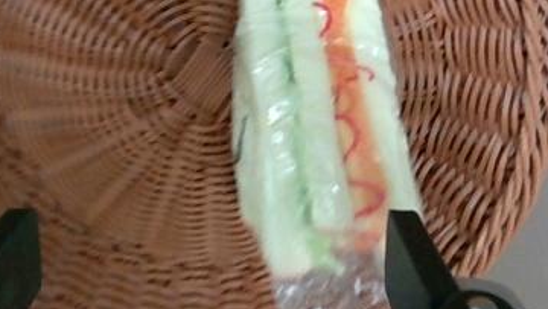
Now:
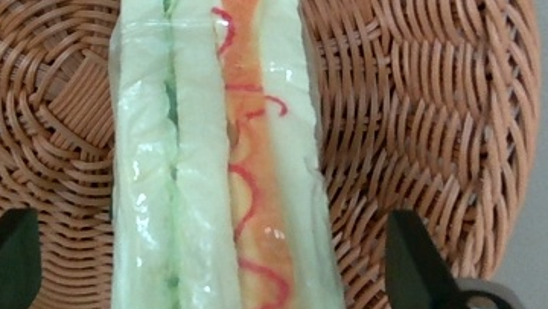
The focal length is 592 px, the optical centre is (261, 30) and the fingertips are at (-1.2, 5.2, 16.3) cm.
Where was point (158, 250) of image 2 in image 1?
[291, 170]
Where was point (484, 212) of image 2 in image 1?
[522, 160]
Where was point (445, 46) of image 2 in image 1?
[489, 30]
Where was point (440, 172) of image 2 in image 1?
[486, 131]
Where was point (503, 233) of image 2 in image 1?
[537, 178]
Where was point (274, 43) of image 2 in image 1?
[362, 27]
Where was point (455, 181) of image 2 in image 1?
[499, 138]
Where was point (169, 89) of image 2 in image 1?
[288, 61]
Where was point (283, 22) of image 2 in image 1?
[368, 12]
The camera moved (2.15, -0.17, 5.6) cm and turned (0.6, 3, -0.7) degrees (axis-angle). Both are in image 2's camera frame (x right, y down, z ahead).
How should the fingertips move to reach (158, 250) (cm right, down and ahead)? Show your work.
Same point in image 1: (291, 170)
Lens distortion: small
With the camera's turn undone = (291, 170) rotated by (-0.6, -3, 0.7) degrees = (258, 177)
Parallax in x = 258 - 158 = 100 px
Pixels from centre = 258 - 261 = -3 px
Depth = (focal length * move right - pixels from centre * move ahead) / parallax = (592 * 2.15 - (-3) * 5.6) / 100 = (1272.8 - (-16.8)) / 100 = 1289.6 / 100 = 12.9 cm
Right of the camera = (x - centre x) * depth / focal length = (158 - 261) * 12.9 / 592 = -2.2 cm
Down from the camera = (y - centre y) * depth / focal length = (250 - 30) * 12.9 / 592 = 4.8 cm
Offset = (right, down, depth) - fingertips = (-2.2, 4.8, 12.9) - (-1.2, 5.2, 16.3) = (-1.0, -0.4, -3.4) cm
Between the fingers? maybe
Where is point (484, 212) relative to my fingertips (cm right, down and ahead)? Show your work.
Same point in image 1: (522, 160)
Lens distortion: small
With the camera's turn undone = (522, 160) rotated by (-0.6, -3, 0.7) degrees = (485, 167)
Parallax in y = 167 - 212 = -45 px
Pixels from centre = 167 - 30 = 137 px
Depth = (focal length * move down - pixels from centre * move ahead) / parallax = (592 * (-0.17) - 137 * 5.6) / (-45) = (-100.64 - 767.2) / (-45) = -867.84 / (-45) = 19.3 cm
Right of the camera = (x - centre x) * depth / focal length = (484 - 261) * 19.3 / 592 = 7.3 cm
Down from the camera = (y - centre y) * depth / focal length = (212 - 30) * 19.3 / 592 = 5.9 cm
Offset = (right, down, depth) - fingertips = (7.3, 5.9, 19.3) - (-1.2, 5.2, 16.3) = (8.5, 0.7, 3.0) cm
Between the fingers? no
